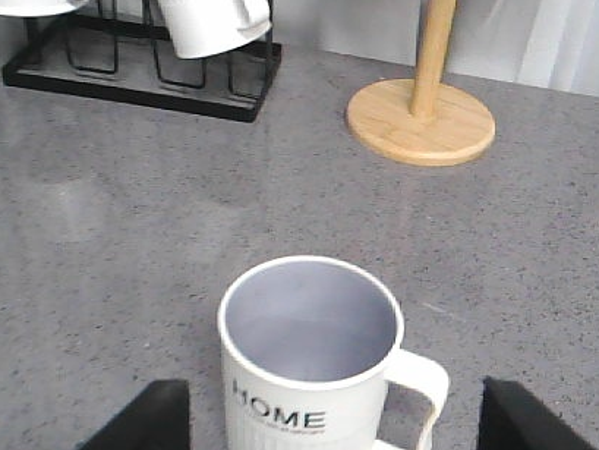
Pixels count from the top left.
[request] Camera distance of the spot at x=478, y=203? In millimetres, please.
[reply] 562 mm or so.
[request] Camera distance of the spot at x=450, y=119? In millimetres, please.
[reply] 638 mm or so.
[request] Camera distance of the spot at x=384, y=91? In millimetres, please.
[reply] 672 mm or so.
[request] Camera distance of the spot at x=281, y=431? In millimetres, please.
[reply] 313 mm or so.
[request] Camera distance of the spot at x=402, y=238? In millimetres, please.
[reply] 524 mm or so.
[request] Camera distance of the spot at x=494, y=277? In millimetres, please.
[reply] 493 mm or so.
